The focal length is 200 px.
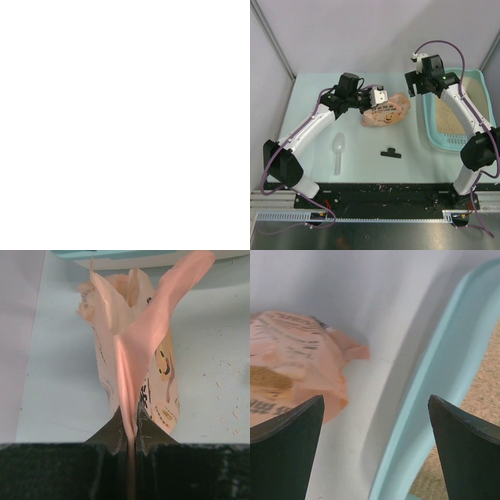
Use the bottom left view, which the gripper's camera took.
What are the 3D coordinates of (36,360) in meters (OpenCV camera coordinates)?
(-0.229, -0.037, 0.539)

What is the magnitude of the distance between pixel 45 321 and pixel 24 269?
5.39 inches

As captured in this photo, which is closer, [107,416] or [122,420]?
[122,420]

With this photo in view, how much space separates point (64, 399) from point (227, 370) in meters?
0.35

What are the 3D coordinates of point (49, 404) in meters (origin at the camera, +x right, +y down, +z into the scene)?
(-0.184, 0.074, 0.504)

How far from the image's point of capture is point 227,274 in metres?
0.35

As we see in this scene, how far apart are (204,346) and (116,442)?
1.054 ft

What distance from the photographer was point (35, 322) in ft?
1.83

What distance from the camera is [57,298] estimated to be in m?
0.53

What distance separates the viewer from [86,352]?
0.47 metres

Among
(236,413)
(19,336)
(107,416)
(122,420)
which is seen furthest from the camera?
(19,336)

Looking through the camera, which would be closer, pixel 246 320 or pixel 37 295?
pixel 246 320

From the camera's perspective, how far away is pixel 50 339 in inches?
20.63

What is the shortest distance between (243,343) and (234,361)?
0.03 m

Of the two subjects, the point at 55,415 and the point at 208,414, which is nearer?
the point at 208,414

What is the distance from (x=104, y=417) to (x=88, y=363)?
0.13 metres

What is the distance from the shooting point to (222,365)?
337 millimetres

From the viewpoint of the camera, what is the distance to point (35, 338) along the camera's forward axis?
55.0cm

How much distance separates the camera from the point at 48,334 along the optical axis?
0.53m

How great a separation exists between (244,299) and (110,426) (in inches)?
13.78

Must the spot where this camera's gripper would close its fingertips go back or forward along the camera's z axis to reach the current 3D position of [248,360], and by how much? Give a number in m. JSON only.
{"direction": "forward", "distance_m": 0.170}

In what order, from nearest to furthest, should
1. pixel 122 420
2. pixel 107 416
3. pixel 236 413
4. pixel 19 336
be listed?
1. pixel 122 420
2. pixel 236 413
3. pixel 107 416
4. pixel 19 336

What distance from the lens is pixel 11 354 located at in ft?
1.70

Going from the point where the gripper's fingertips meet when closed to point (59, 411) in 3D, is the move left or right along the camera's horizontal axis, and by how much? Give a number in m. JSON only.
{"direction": "left", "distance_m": 0.162}

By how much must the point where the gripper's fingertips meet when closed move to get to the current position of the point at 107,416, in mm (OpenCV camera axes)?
(-42, 68, 278)

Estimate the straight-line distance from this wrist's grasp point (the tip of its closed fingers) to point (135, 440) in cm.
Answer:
7.0

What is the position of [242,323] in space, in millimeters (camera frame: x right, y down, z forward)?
(198, -87, 329)
